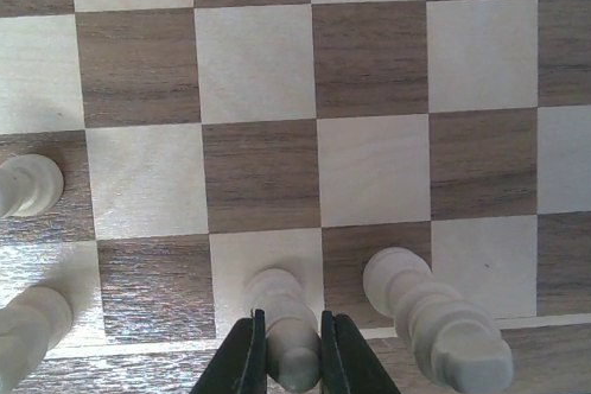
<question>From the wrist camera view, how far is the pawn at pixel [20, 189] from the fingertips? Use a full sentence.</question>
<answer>Measured at the fingertips, my distance to the pawn at pixel [20, 189] is 0.07 metres.</answer>
